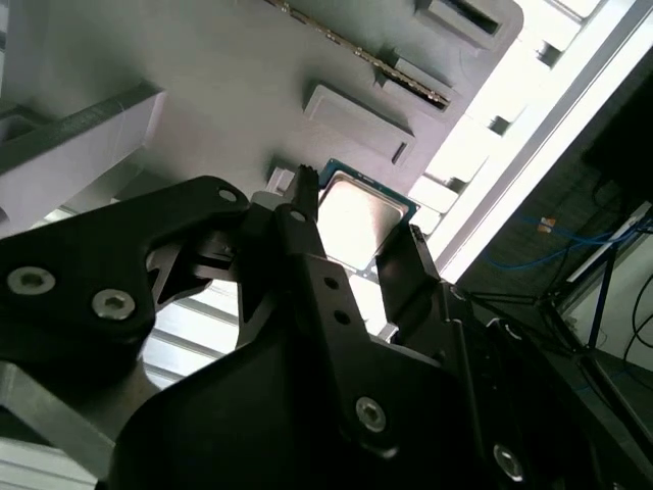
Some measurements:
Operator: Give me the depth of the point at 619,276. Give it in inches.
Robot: 44.9 in
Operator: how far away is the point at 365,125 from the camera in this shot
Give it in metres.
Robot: 0.203 m
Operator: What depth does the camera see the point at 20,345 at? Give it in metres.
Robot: 0.058 m
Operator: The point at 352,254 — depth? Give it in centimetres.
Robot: 15.4 cm
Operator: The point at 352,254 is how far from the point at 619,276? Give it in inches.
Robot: 50.9 in
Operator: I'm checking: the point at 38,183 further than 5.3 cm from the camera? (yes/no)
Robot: yes
